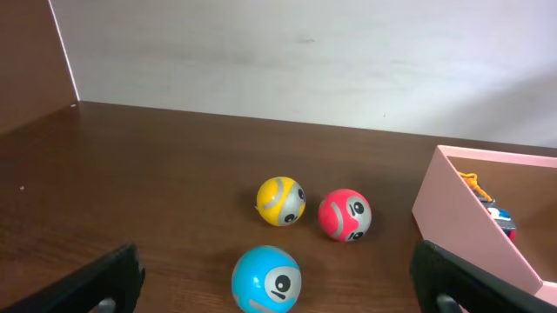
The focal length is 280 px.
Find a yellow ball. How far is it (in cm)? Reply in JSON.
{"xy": [281, 196], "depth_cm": 32.1}
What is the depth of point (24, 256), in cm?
29.4
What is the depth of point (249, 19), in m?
0.561
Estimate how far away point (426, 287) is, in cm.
8.7
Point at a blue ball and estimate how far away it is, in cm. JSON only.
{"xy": [265, 274], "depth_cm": 22.1}
